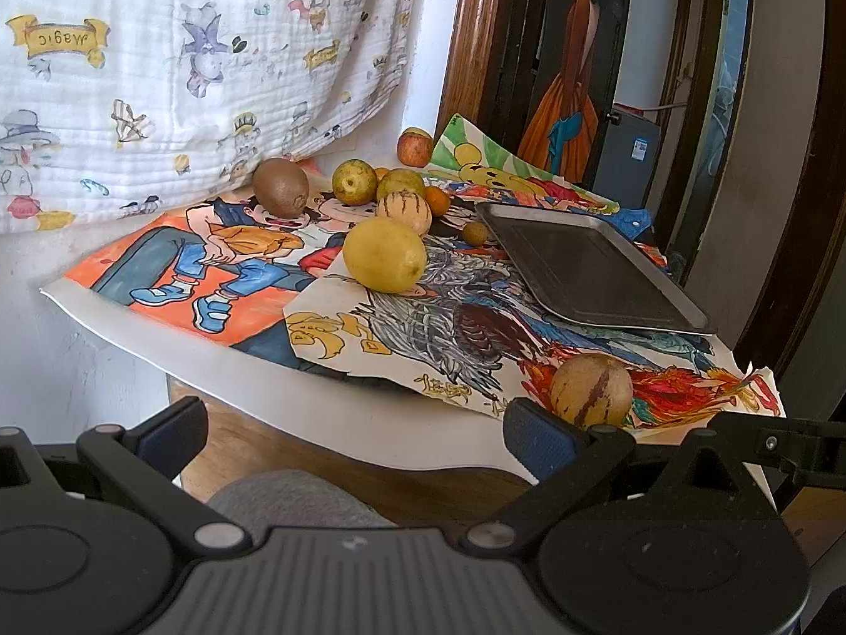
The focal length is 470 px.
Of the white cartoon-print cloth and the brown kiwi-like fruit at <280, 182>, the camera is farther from the brown kiwi-like fruit.
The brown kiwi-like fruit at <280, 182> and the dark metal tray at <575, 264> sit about 32.2 cm from each other.
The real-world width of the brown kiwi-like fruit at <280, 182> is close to 5.8 cm.
